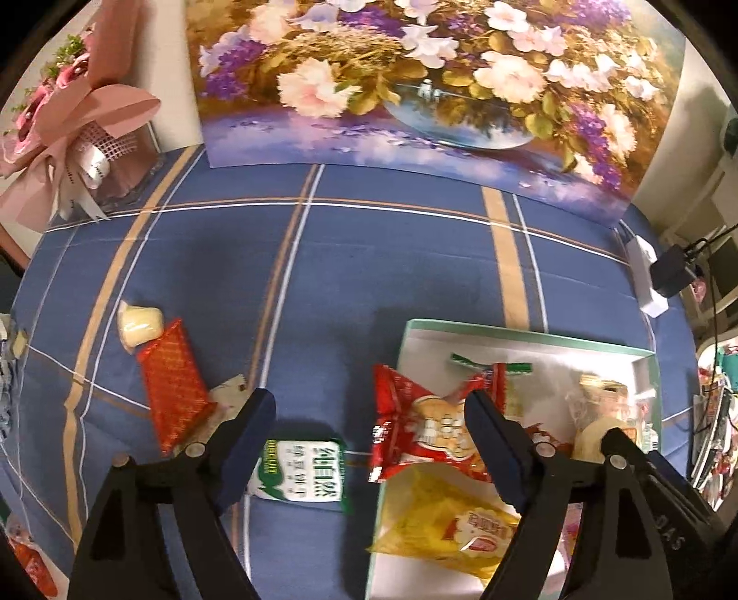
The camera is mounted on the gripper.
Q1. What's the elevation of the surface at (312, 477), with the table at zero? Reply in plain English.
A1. Measured up from the table, the surface at (312, 477) is at 2.4 cm.

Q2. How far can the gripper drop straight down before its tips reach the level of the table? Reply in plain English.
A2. The fingertips are 7.2 cm off the table.

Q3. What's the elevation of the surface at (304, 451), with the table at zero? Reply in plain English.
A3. Measured up from the table, the surface at (304, 451) is at 2.4 cm.

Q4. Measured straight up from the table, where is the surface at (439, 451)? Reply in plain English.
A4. Measured up from the table, the surface at (439, 451) is at 6.3 cm.

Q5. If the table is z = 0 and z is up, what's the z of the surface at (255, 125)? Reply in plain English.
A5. The surface at (255, 125) is 5.5 cm above the table.

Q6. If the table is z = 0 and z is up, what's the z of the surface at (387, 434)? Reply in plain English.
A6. Relative to the table, the height of the surface at (387, 434) is 4.1 cm.

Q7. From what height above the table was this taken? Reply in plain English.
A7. The camera is 20.5 cm above the table.

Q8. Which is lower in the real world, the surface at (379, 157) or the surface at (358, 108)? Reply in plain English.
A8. Of the surface at (379, 157) and the surface at (358, 108), the surface at (379, 157) is lower.

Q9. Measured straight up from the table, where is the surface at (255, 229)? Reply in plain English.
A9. Relative to the table, the height of the surface at (255, 229) is 0.0 cm.

